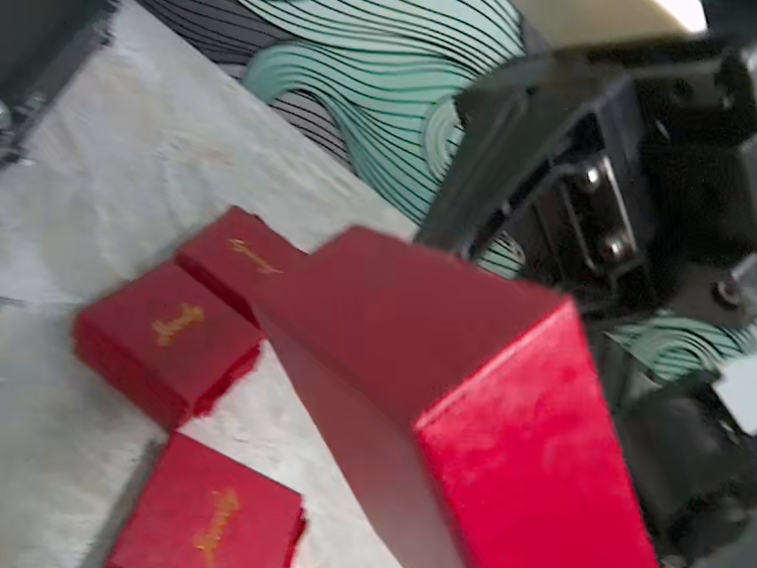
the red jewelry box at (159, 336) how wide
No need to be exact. 9 cm
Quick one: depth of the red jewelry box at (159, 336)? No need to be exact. 40 cm
